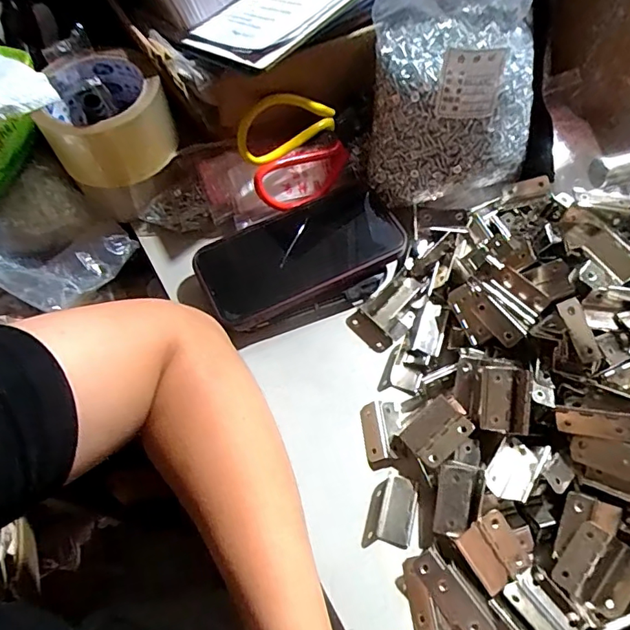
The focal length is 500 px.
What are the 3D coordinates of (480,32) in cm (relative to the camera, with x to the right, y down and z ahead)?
(12.0, -20.5, 36.8)

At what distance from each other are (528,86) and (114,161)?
0.32m

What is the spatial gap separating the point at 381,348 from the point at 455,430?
0.09 m

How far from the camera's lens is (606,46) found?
426mm

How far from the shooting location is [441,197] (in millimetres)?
446

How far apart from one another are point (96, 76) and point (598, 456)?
17.59 inches

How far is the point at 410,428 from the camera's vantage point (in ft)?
1.11

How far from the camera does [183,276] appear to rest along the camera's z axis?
0.42 m

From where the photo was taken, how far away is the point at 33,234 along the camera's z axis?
42.2 centimetres

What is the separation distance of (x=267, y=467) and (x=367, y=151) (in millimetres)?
282

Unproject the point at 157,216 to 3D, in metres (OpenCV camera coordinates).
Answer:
(-0.137, -0.086, 0.439)

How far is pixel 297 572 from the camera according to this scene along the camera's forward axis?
0.898ft

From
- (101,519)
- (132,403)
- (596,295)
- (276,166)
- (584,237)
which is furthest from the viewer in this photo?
(101,519)

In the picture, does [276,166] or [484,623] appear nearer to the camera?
[484,623]

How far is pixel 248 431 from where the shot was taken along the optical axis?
302 millimetres

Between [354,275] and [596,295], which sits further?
[354,275]

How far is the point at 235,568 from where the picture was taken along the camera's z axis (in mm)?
275

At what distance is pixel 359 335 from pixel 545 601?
0.21 m

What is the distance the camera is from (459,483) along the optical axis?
0.32 meters

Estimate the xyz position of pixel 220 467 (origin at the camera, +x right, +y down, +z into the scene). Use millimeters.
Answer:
(-55, 88, 290)

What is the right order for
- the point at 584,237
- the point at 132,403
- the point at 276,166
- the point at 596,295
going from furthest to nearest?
the point at 276,166 > the point at 584,237 > the point at 596,295 > the point at 132,403

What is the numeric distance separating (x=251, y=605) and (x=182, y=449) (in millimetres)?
91
